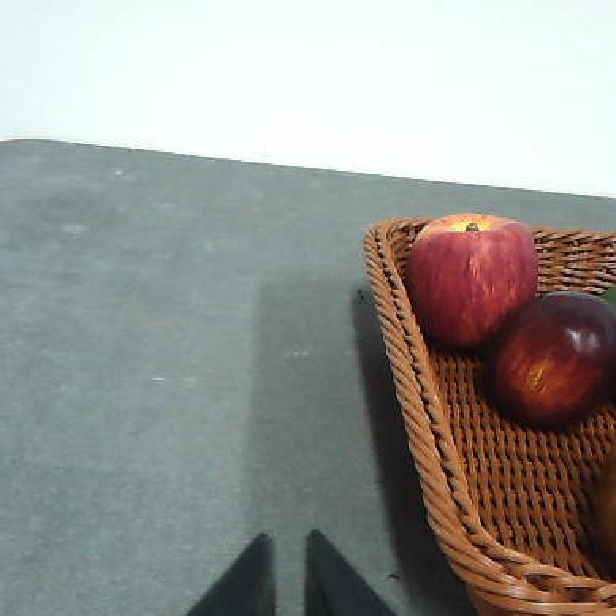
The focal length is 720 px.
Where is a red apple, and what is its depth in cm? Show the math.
Position in the image: (474, 262)
Edge pixels: (471, 214), (471, 347)
Span in the image = 347 − 214 = 133 px
True span ≈ 7.0 cm
Depth = focal length × true span / span in the image = 720 × 7.0 / 133 = 37.9 cm
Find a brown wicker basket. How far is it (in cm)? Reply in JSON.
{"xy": [505, 483], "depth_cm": 31.0}
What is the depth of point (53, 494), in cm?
29.2
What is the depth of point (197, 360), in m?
0.390
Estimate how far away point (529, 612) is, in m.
0.195
